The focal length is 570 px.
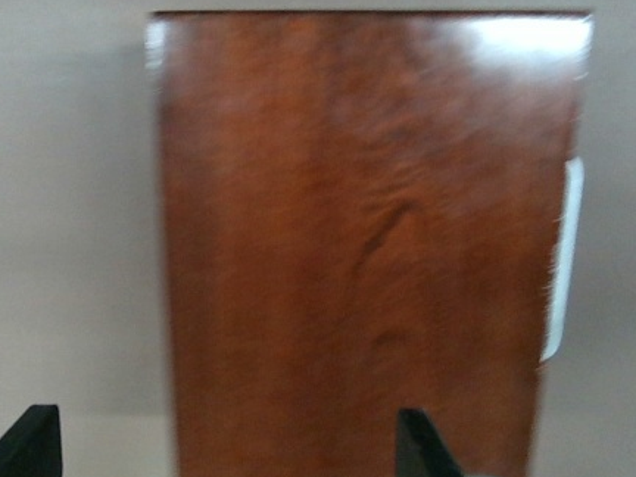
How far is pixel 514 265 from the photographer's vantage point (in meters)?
0.384

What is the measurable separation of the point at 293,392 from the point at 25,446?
0.932 feet

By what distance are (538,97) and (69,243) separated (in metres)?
0.453

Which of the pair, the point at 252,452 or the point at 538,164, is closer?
the point at 538,164

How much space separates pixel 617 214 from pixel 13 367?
0.658 meters

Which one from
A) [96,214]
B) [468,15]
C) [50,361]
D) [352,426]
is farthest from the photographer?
[50,361]

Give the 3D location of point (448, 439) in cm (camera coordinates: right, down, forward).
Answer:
(9.1, 14.2, 41.6)

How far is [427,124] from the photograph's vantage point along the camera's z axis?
35.3 centimetres

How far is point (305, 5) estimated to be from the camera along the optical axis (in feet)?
1.721

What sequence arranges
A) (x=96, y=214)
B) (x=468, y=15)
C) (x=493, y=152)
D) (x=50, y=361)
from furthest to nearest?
1. (x=50, y=361)
2. (x=96, y=214)
3. (x=493, y=152)
4. (x=468, y=15)

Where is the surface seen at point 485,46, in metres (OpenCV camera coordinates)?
(0.098, -0.114, 0.343)

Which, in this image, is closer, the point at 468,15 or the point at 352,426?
the point at 468,15

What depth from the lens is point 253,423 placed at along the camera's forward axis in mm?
402

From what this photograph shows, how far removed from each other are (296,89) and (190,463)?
27.2 cm

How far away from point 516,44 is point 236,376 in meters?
0.275

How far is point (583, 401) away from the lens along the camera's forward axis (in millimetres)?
661

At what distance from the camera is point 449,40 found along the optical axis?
34.1 centimetres

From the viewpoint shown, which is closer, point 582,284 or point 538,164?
point 538,164

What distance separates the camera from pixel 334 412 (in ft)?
1.325

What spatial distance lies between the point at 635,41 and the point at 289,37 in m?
0.393

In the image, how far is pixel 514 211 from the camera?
0.374m

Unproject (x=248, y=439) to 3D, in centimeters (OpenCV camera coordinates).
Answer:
(-5.0, 14.3, 40.5)

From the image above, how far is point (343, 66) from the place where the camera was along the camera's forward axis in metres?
0.340
